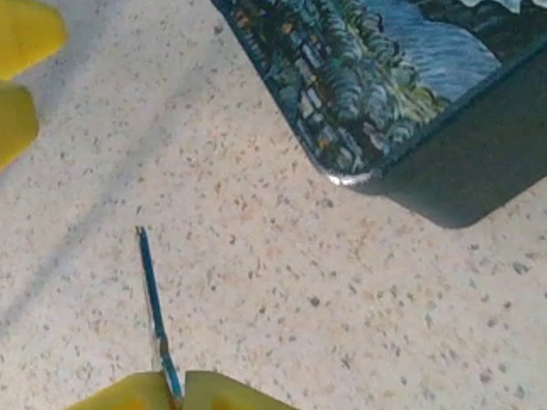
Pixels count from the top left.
Measured from the camera, the farther of point <515, 378> and point <45, 388> is point <45, 388>.
Seen from the camera, point <133, 62> lies at a depth of 13.3 in.
Along the camera's viewing axis, point <29, 58> is 10.0 in out.
Of point <262, 385> and point <204, 409>, the one sitting further away is point <262, 385>.
The range from the camera to point <417, 147> is 6.4 in.
